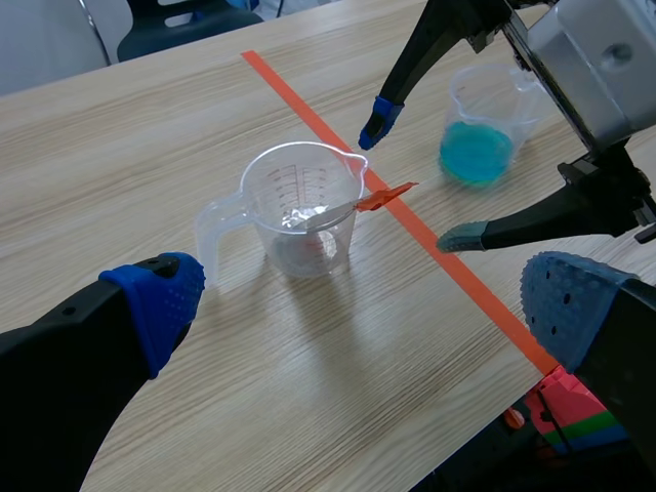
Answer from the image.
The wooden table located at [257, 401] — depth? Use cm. Looks like 30.1 cm.
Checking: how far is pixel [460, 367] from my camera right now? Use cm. It's 32.1 cm away.
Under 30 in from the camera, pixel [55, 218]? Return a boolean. true
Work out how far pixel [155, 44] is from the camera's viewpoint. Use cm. The depth is 112.0 cm.
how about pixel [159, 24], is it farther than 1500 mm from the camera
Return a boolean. false
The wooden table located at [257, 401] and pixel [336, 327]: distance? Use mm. Looks like 85 mm.
